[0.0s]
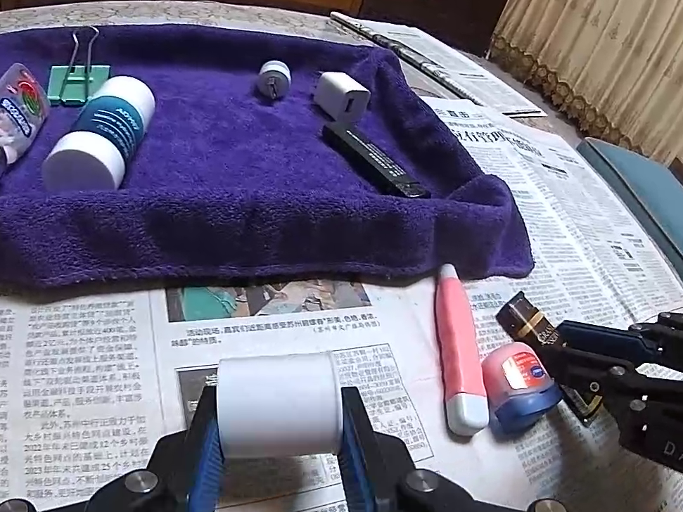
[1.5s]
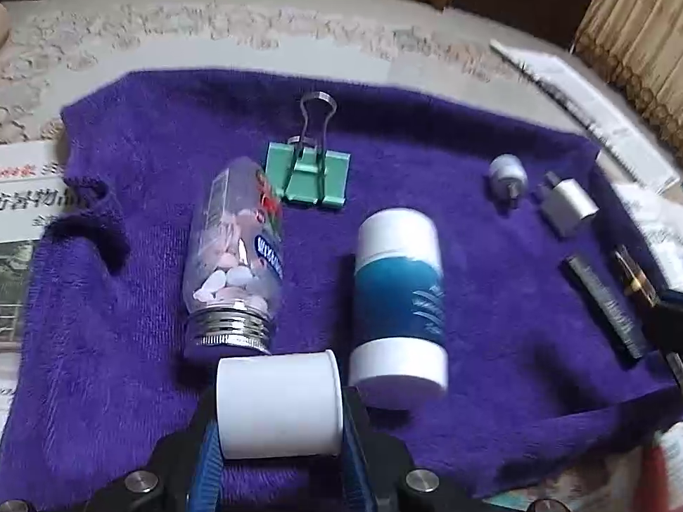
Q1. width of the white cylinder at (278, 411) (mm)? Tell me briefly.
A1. Best guess: 31 millimeters.

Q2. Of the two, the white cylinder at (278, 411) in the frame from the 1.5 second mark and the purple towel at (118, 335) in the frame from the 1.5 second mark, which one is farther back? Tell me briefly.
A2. The purple towel is further.

